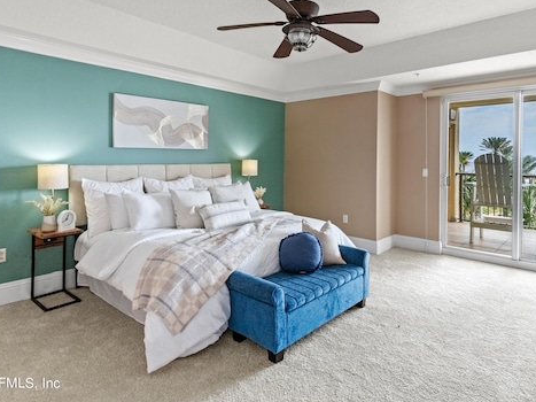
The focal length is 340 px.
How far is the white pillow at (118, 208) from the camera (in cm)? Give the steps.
Edges: (114, 193), (120, 229)
Actual size: about 36.4 cm
Apparent size = sqrt((120 - 114)^2 + (229 - 193)^2) = 36 px
Distance = focal length * actual size / apparent size = 340 * 36.4 / 36 = 343.8 cm
